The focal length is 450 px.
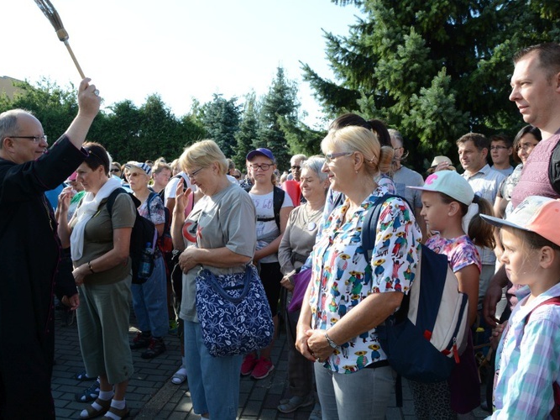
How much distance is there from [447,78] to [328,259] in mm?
9305

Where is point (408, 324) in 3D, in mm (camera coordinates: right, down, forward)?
(572, 511, 2042)

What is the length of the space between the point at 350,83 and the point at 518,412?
12.0 m

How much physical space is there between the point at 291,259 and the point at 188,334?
134 centimetres

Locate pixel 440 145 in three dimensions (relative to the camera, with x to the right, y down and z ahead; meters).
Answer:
(3.69, -1.48, 10.58)

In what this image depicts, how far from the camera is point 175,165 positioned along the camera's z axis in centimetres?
966

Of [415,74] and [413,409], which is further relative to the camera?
[415,74]

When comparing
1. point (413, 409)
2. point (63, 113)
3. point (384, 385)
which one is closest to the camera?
point (384, 385)

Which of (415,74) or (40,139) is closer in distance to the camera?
(40,139)

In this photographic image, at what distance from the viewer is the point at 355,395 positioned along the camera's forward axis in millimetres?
2091

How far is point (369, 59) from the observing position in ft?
40.4

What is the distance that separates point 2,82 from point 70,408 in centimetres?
5861

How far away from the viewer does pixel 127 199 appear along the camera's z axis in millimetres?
3851

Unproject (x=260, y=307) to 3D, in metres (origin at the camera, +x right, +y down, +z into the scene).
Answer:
(-0.13, 0.67, 3.12)

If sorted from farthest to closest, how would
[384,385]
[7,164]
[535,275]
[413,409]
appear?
[413,409] → [7,164] → [384,385] → [535,275]

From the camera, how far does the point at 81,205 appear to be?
13.0ft

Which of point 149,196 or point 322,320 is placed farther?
point 149,196

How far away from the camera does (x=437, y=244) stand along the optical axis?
2.92 metres

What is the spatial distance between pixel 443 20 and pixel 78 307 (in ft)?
34.5

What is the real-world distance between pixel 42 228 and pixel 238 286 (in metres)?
1.30

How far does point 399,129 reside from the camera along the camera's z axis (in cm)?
1123

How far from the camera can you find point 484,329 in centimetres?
393

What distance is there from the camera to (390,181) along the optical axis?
9.67 ft
